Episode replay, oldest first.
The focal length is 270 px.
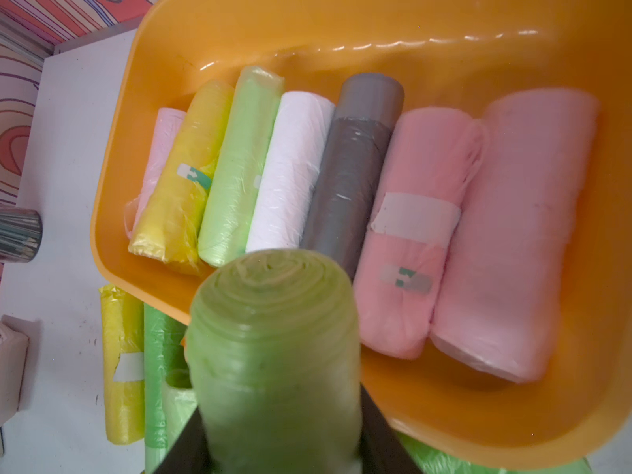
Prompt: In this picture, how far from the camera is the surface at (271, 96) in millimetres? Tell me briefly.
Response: Depth: 203 millimetres.

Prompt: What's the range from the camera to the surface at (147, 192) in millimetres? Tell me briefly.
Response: 240 millimetres or so.

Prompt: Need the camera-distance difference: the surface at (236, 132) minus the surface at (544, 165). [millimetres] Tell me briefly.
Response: About 64 millimetres further away.

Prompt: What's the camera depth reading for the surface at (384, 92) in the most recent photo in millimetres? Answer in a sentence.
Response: It's roughly 179 millimetres from the lens.

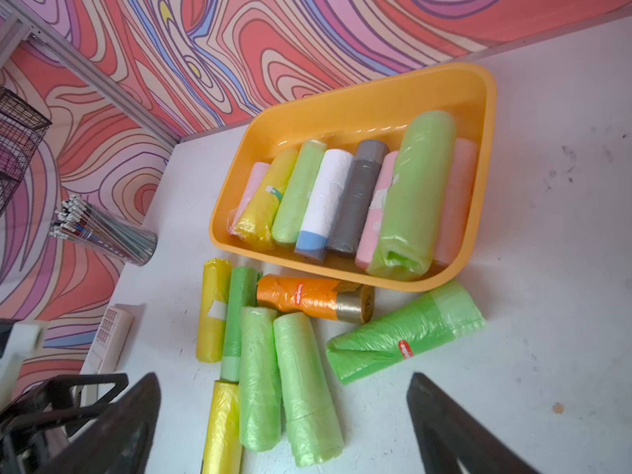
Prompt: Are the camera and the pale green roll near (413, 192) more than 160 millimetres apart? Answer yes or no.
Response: yes

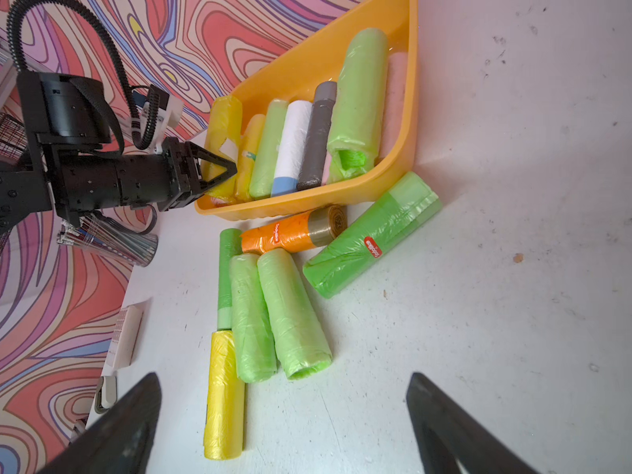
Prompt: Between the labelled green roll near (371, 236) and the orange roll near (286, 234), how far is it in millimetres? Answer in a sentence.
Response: It's about 112 millimetres.

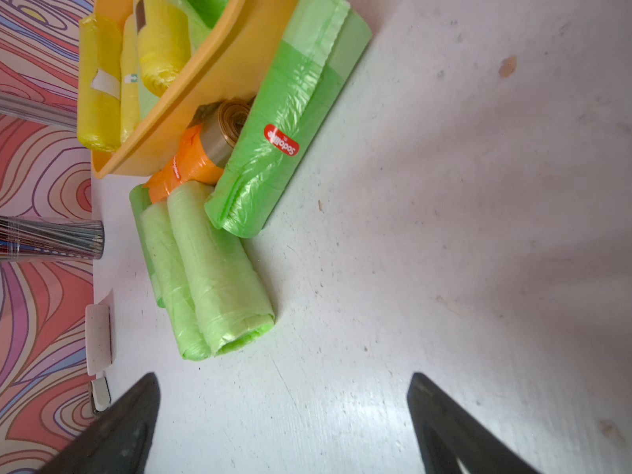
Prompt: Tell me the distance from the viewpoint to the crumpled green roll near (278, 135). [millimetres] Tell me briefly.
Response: 166 millimetres from the camera.

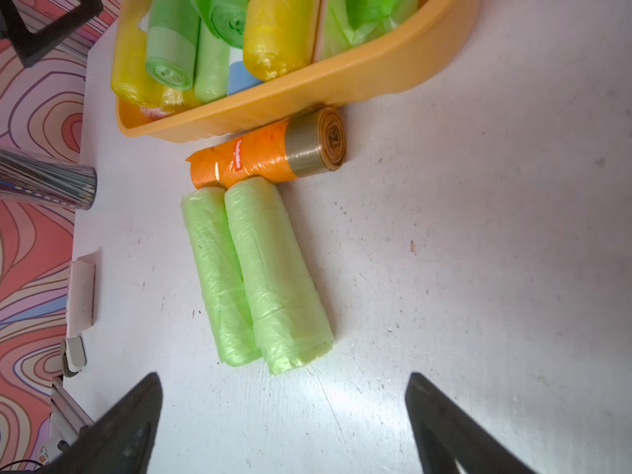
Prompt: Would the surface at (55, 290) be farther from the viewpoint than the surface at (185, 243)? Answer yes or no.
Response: yes

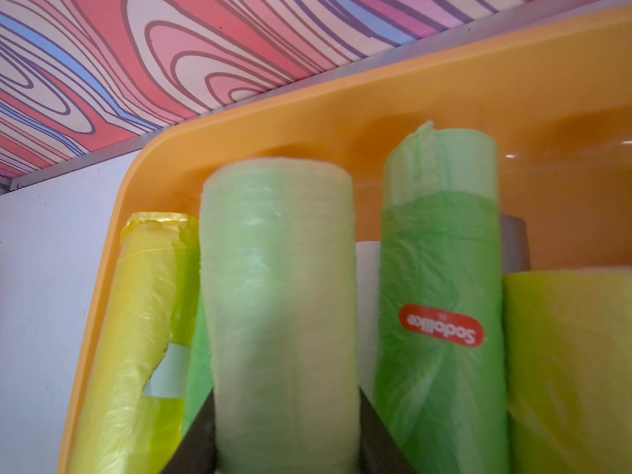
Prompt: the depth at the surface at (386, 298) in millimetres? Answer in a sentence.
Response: It's 112 millimetres away.

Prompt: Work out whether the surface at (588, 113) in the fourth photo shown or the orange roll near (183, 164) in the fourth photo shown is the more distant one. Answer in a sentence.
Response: The orange roll near (183, 164) in the fourth photo shown is further away.

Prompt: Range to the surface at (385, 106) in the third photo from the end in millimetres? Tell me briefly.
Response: Close to 162 millimetres.

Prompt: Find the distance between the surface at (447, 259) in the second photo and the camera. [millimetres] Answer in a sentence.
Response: It's 263 millimetres away.

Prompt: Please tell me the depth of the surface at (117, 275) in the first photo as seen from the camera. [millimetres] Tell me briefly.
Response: About 211 millimetres.

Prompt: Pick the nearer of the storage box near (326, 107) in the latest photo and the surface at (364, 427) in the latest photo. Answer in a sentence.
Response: The surface at (364, 427) in the latest photo is closest.

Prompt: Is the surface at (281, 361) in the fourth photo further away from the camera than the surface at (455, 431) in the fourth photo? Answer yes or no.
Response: yes

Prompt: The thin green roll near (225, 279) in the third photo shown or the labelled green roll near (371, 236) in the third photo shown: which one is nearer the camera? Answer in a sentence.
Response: The labelled green roll is closer to the camera.

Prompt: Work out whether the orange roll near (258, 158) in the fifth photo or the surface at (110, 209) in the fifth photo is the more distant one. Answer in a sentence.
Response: The surface at (110, 209) in the fifth photo is the farther one.

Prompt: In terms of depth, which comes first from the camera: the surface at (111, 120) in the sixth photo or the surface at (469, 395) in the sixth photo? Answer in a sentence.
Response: The surface at (469, 395) in the sixth photo is the nearer one.

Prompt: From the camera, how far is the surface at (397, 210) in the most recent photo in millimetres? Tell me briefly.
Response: Close to 117 millimetres.

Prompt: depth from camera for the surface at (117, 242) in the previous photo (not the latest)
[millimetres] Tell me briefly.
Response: Maybe 411 millimetres.

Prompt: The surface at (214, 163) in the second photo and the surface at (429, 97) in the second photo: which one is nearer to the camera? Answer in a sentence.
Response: The surface at (429, 97) in the second photo is closer.

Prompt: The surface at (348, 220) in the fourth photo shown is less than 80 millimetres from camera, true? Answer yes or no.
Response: no

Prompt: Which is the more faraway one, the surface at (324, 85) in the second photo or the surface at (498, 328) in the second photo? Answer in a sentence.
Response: The surface at (324, 85) in the second photo is the more distant one.

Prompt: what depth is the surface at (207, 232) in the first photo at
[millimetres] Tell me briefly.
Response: Roughly 212 millimetres.

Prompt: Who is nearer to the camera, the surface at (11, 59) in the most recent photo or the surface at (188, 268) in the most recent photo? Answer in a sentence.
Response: The surface at (188, 268) in the most recent photo is closest.

